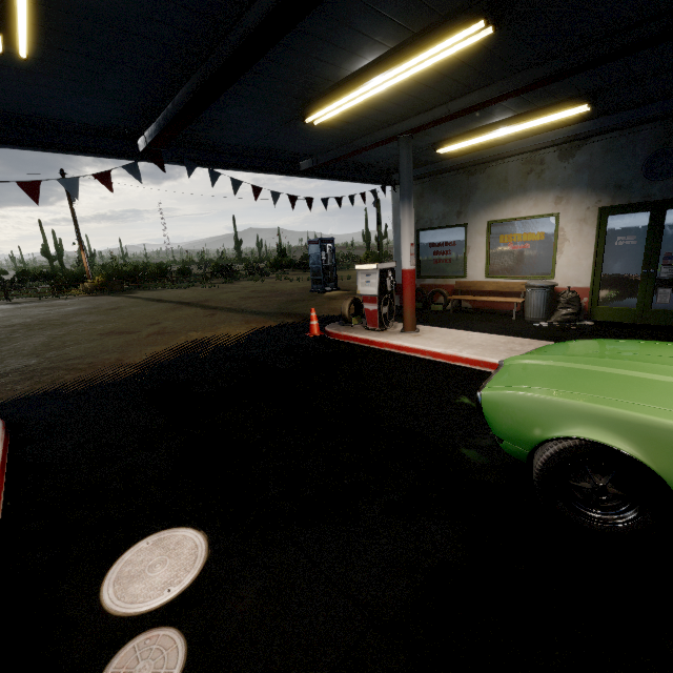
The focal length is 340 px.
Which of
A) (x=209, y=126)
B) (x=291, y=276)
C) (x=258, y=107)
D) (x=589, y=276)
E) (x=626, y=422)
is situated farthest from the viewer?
(x=291, y=276)

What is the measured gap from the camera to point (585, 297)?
7988 mm

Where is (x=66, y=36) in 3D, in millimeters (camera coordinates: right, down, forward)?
(-2654, -2954, 3311)

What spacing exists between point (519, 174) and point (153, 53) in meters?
8.18

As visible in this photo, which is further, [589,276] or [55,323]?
[55,323]

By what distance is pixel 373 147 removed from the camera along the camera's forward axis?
280 inches

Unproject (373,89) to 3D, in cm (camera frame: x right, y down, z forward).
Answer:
(51, -334, 455)

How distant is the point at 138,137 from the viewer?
19.8 ft

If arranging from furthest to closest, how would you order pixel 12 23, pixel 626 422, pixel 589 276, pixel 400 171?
pixel 589 276
pixel 400 171
pixel 12 23
pixel 626 422

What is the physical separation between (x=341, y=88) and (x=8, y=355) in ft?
33.3

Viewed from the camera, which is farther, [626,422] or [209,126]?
[209,126]

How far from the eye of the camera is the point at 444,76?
4703mm

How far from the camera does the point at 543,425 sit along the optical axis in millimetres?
2410

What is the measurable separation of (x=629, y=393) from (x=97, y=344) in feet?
36.5

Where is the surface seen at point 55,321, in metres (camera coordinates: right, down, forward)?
(-10.86, -0.59, 12.99)

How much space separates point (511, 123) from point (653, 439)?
6.77 metres

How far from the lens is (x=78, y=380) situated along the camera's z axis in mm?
6641

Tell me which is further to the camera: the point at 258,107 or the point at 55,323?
the point at 55,323

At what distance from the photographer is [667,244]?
6852 mm

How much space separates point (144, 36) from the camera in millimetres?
3398

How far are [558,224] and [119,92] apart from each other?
352 inches

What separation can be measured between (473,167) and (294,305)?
312 inches

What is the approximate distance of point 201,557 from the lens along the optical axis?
242 cm
